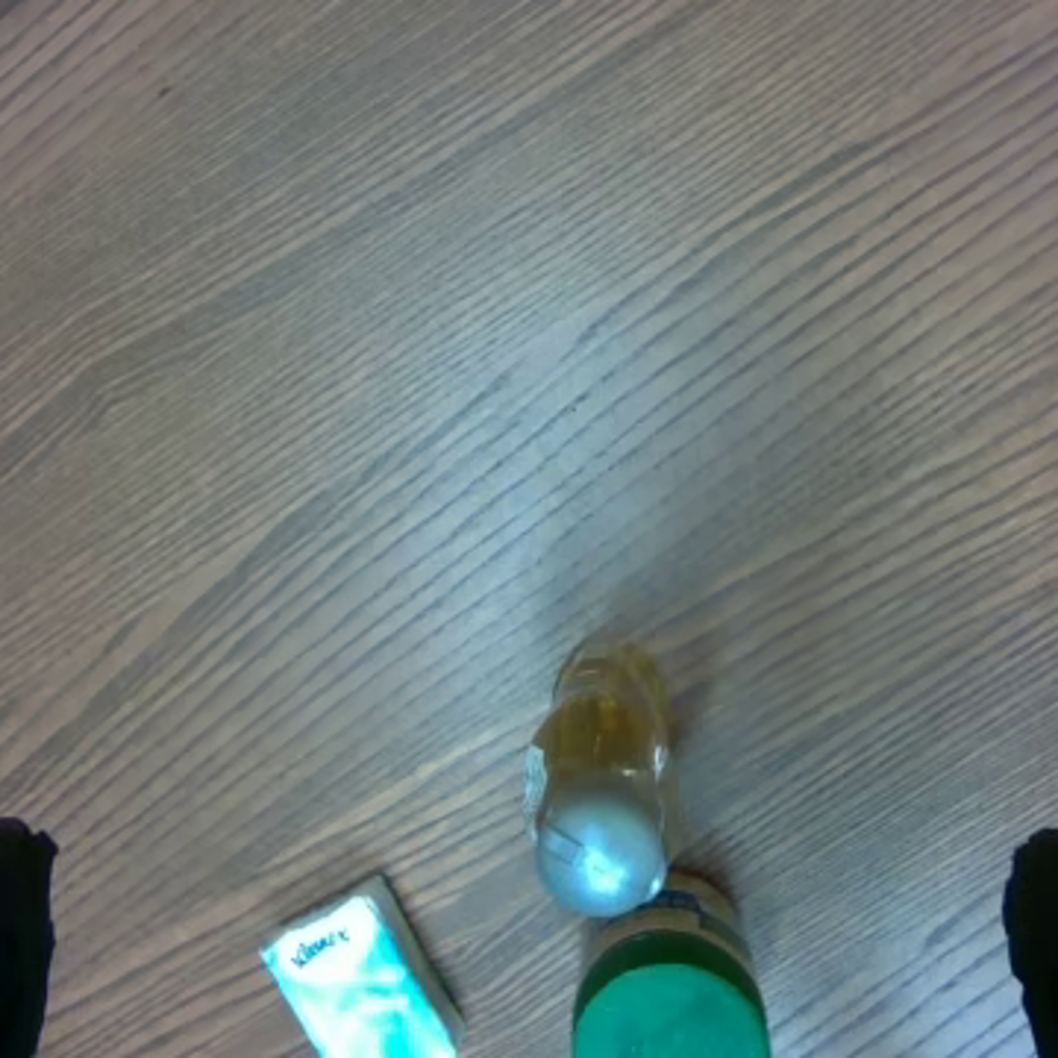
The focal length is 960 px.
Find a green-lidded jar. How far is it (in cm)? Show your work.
Position in the image: (668, 1003)
Edge pixels: (586, 963), (750, 963)
Size in pixels = 750 − 586 = 164 px
Actual size ≈ 5.6 cm
Distance = focal length × actual size ÷ size in pixels = 960 × 5.6 ÷ 164 = 32.8 cm
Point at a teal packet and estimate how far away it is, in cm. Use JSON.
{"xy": [348, 965], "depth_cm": 37.7}
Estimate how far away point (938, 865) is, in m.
0.382
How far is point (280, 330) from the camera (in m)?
0.400
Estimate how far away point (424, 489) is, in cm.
39.6
